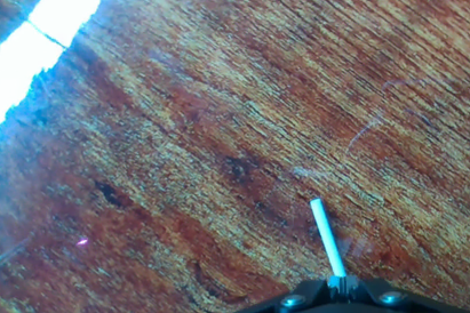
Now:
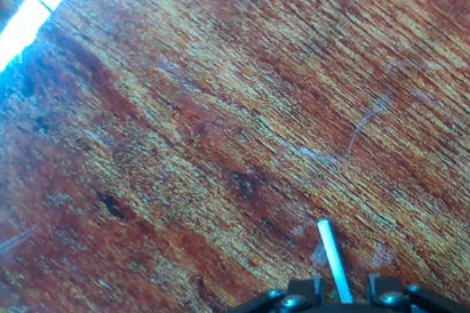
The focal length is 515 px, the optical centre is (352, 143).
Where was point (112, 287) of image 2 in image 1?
[111, 274]
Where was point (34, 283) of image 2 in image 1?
[35, 274]
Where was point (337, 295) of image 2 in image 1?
[332, 273]
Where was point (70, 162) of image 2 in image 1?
[68, 153]
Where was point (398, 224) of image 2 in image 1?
[386, 201]
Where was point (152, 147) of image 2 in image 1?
[147, 136]
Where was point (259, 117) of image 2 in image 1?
[249, 102]
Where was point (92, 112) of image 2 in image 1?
[88, 103]
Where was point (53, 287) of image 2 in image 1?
[53, 276]
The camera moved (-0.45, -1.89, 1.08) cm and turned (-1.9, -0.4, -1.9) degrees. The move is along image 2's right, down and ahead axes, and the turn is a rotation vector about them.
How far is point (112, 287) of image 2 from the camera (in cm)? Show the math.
Match in image 1: (111, 274)
Lens distortion: small
Corrected for the turn = (111, 274) rotated by (1.9, 0.4, 1.9) degrees = (113, 248)
Disparity in y = 248 - 287 = -39 px
Pixels from centre = 248 - 143 = 105 px
Depth = (focal length * move down - pixels from centre * move ahead) / disparity = (515 * (-1.89) - 105 * 1.08) / (-39) = (-973.35 - 113.4) / (-39) = -1086.75 / (-39) = 27.9 cm
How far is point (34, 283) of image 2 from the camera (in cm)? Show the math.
Match in image 1: (35, 274)
Lens distortion: small
Corrected for the turn = (35, 274) rotated by (1.9, 0.4, 1.9) degrees = (38, 245)
Disparity in y = 245 - 283 = -38 px
Pixels from centre = 245 - 143 = 102 px
Depth = (focal length * move down - pixels from centre * move ahead) / disparity = (515 * (-1.89) - 102 * 1.08) / (-38) = (-973.35 - 110.16) / (-38) = -1083.51 / (-38) = 28.5 cm
